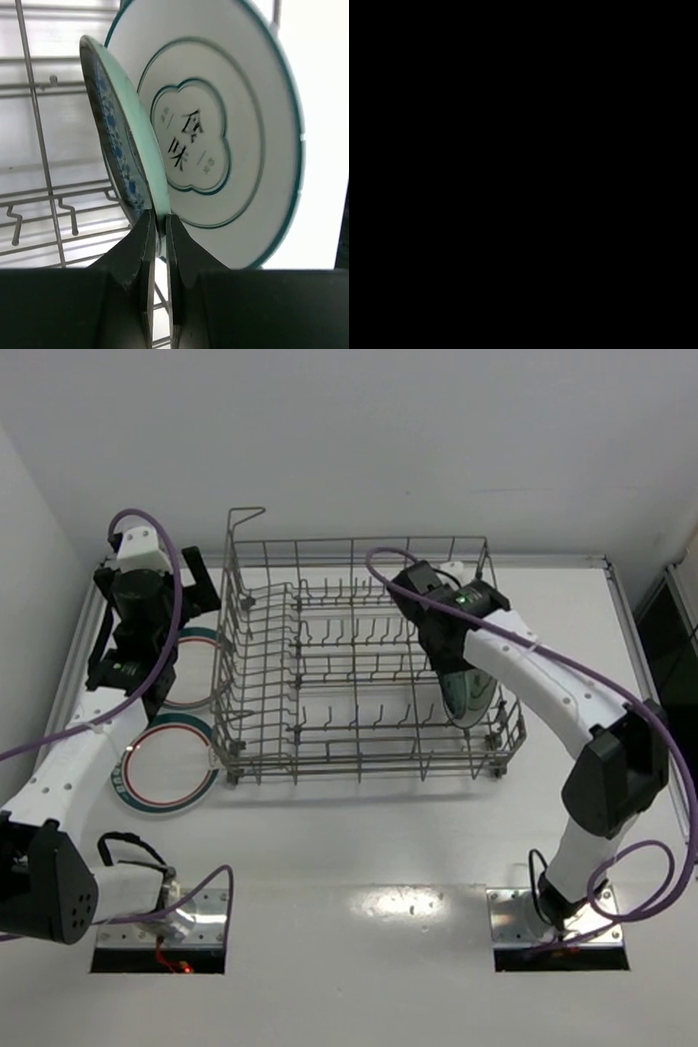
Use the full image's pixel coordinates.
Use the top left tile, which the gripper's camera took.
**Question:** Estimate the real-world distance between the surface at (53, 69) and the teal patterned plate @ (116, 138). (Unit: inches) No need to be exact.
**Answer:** Roughly 5 in

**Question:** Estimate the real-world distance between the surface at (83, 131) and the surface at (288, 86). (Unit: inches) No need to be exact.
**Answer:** Roughly 9 in

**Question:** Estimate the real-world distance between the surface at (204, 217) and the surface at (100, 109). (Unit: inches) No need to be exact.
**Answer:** Roughly 4 in

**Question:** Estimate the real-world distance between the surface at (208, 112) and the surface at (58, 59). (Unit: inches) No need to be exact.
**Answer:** Roughly 7 in

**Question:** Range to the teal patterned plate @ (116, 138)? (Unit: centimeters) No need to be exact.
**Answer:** Roughly 20 cm

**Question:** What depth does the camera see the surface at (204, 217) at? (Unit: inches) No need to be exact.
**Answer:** Roughly 8 in

